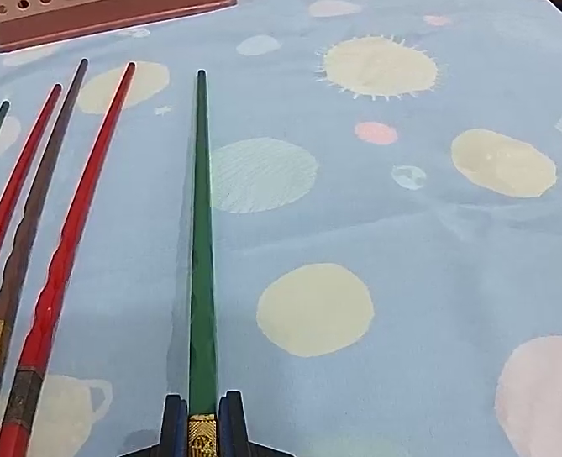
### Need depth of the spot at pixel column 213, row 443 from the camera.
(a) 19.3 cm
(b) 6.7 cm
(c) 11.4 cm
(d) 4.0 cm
(c) 11.4 cm

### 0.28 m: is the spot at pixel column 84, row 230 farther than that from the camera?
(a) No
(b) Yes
(a) No

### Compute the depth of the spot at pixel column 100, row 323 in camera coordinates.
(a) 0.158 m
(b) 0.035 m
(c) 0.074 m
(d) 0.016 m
(a) 0.158 m

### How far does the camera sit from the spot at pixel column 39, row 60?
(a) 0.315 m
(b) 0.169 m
(a) 0.315 m

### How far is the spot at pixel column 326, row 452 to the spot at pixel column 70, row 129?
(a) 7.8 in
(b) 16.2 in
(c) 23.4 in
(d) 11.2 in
(a) 7.8 in

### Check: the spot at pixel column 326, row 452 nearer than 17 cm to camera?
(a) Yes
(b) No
(a) Yes

